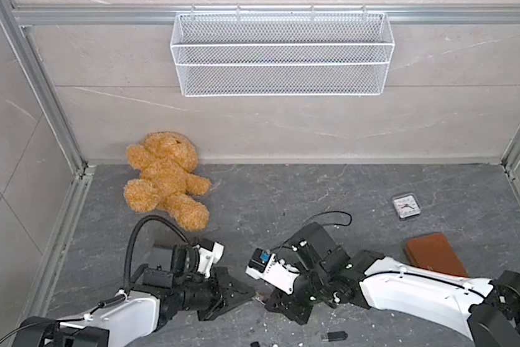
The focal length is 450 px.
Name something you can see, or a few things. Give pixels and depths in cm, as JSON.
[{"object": "small square pink-white packet", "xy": [407, 206], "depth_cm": 111.2}, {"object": "brown teddy bear", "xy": [165, 162], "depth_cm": 111.3}, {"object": "white wire mesh basket", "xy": [208, 61], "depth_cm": 95.3}]
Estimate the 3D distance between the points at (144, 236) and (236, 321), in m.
0.317
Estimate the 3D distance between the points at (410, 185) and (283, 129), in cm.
36.3
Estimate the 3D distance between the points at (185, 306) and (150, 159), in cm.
43.2
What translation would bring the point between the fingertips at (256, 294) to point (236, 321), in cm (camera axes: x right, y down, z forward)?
-4.5, 6.9, 5.9
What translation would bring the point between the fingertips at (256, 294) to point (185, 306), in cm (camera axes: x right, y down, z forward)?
-12.3, 0.6, -7.8
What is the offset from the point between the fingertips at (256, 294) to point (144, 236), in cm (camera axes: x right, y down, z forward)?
-27.5, -9.7, 20.1
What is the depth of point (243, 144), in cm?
122.6
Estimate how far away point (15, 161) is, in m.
0.986
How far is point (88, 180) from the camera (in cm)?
121.0
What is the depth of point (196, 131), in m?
1.186
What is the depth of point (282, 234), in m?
1.086
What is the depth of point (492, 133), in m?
1.209
